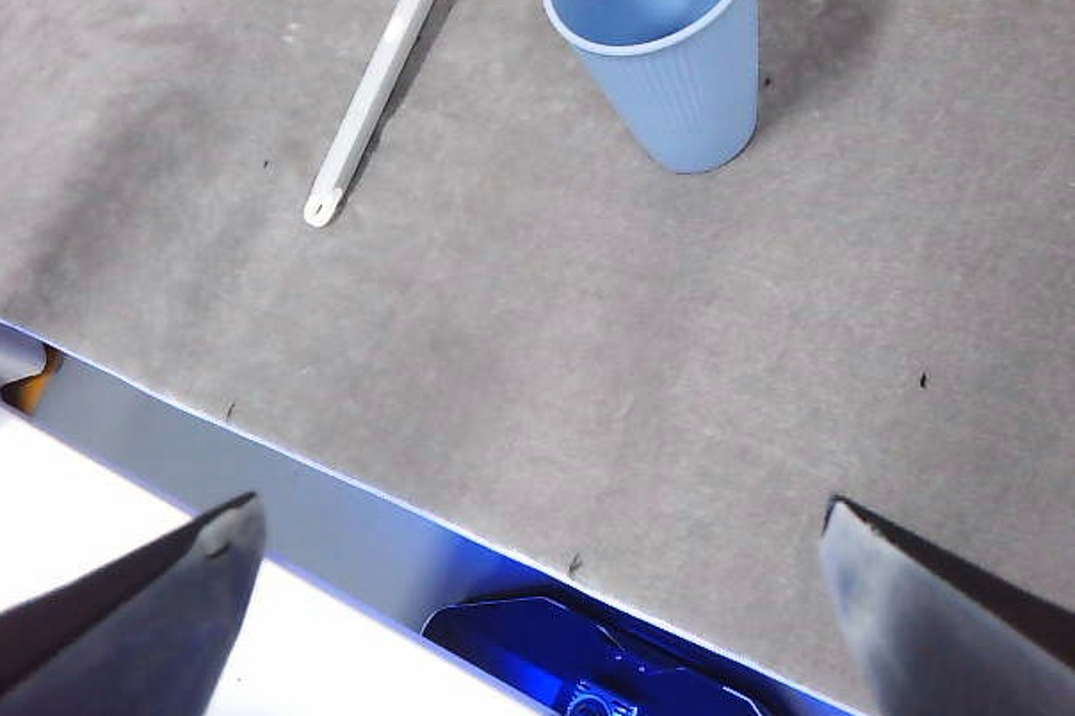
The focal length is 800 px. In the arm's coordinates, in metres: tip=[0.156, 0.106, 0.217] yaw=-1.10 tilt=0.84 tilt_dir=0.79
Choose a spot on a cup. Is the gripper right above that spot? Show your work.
Cup: pixel (654, 9)
Where the gripper would land: (718, 629)
Error right in the picture ≈ -0.002 m
Error up in the picture ≈ 0.265 m
Picture right, in the arm's axes = (cos(yaw), sin(yaw)) = (cos(-1.10), sin(-1.10)) = (0.454, -0.891)
Picture up, in the arm's axes = (-sin(yaw), cos(yaw)) = (0.891, 0.454)
Move = error right × picture right + error up × picture up = -0.002 × (0.454, -0.891) + 0.265 × (0.891, 0.454) = (0.235, 0.122) m
New position = tip + move = (0.156, 0.106) + (0.235, 0.122) = (0.391, 0.228) m
Distance to move = √(0.235² + 0.122²) = 0.265 m
Lined up (within 0.02 m)? 0.265 ≥ 0.02, so no
